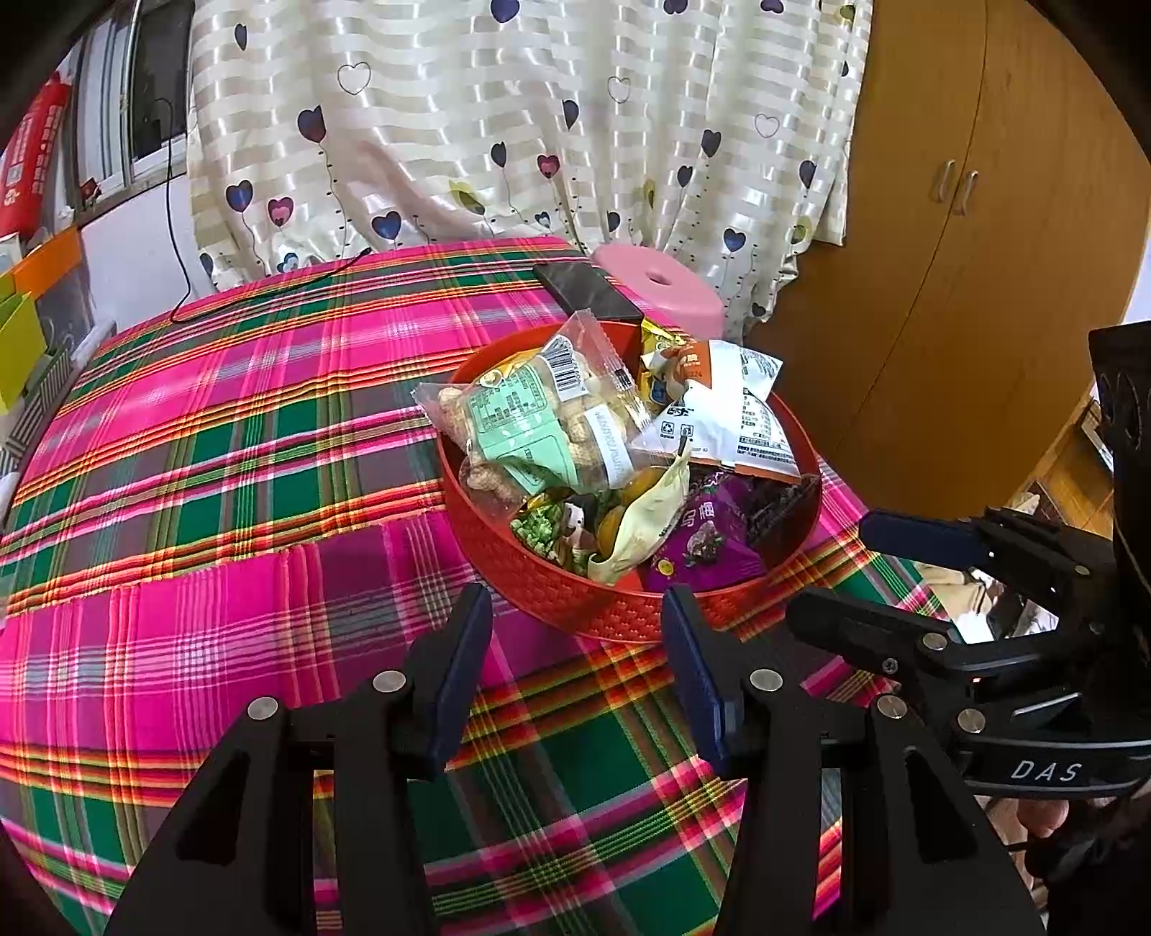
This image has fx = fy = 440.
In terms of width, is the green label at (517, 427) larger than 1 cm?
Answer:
yes
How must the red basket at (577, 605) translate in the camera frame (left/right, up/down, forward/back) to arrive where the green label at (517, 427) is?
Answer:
left: 2.3 cm / up: 7.2 cm / back: 0.5 cm
